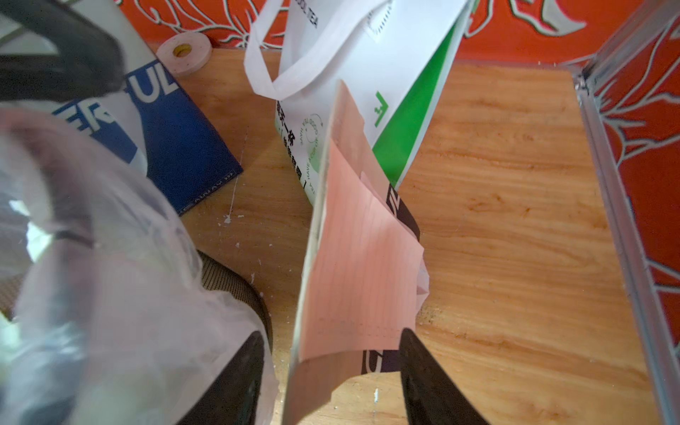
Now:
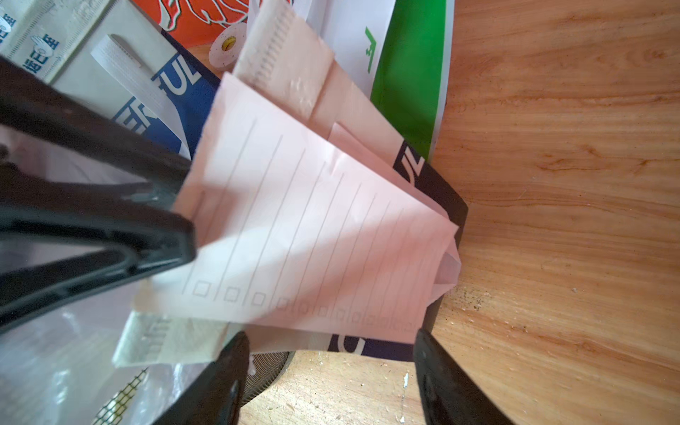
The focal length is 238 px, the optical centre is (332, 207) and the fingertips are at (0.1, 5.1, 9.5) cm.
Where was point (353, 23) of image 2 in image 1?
[364, 85]
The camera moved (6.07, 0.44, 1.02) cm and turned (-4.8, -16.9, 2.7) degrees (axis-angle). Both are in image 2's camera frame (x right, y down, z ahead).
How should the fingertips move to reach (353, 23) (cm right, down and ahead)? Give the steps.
Match in image 1: (364, 85)
Lens distortion: small
With the camera's turn undone = (364, 85) rotated by (4.8, 16.9, -2.7) degrees = (437, 43)
Parallax in x = 437 − 353 = 84 px
Pixels from centre = 437 − 332 = 105 px
Depth = (focal length × move right − pixels from centre × move ahead) / parallax = (238 × 6.07 − 105 × 1.02) / 84 = (1444.66 − 107.1) / 84 = 1337.56 / 84 = 15.9 cm
Right of the camera ≈ 1.4 cm
Down from the camera ≈ -11.4 cm
Offset = (right, down, depth) − fingertips = (1.4, -11.4, 15.9) − (0.1, 5.1, 9.5) = (1.3, -16.5, 6.4) cm
Is that point where the fingertips would close? no
